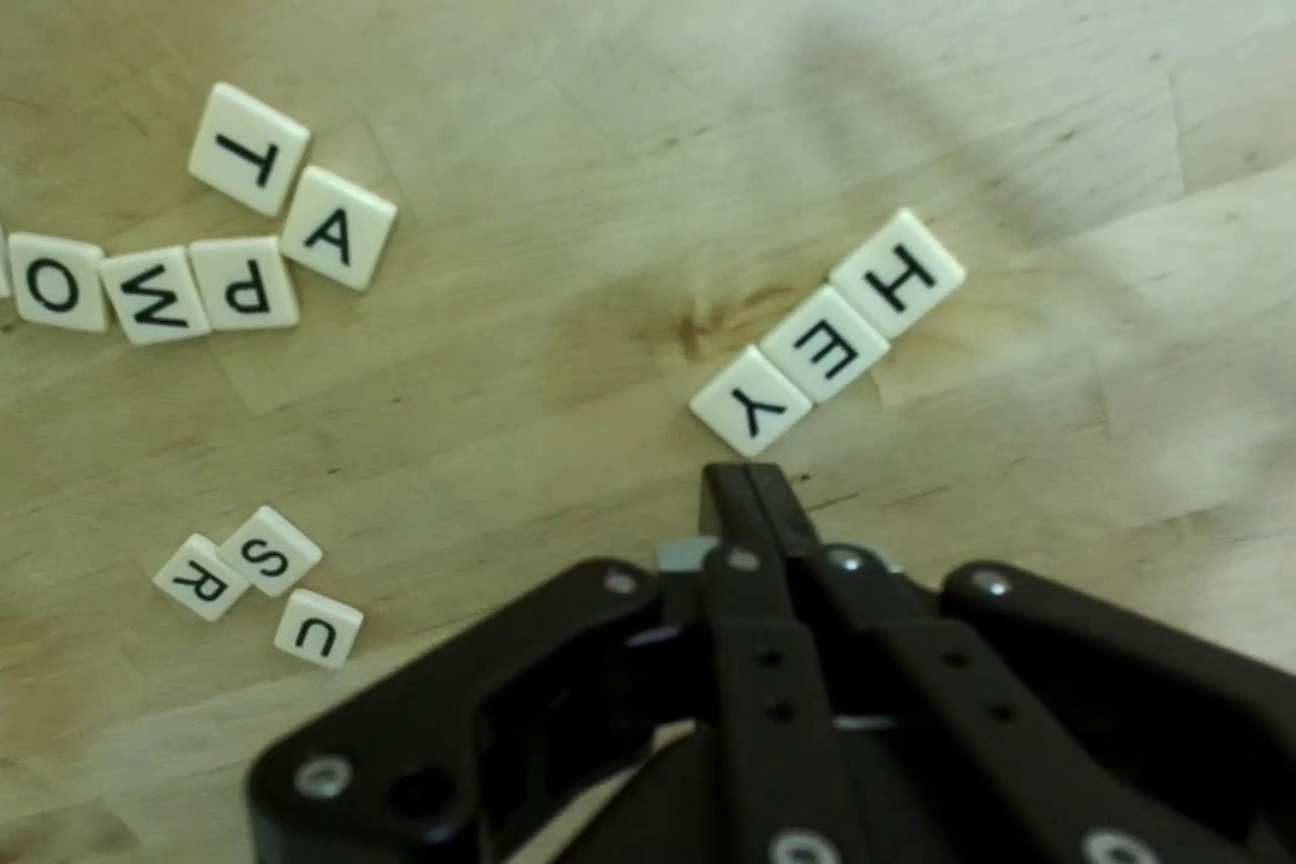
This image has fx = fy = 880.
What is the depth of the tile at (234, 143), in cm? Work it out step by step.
Real span ≈ 1.9 cm
Opposite edges: (200, 125), (295, 175)
Apparent span = √((295 − 200)² + (175 − 125)²) = 107 px
Distance from the camera = focal length × real span ÷ apparent span = 880 × 1.9 ÷ 107 = 15.6 cm
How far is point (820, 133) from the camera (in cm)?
16.0
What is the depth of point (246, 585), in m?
0.216
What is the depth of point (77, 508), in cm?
21.5
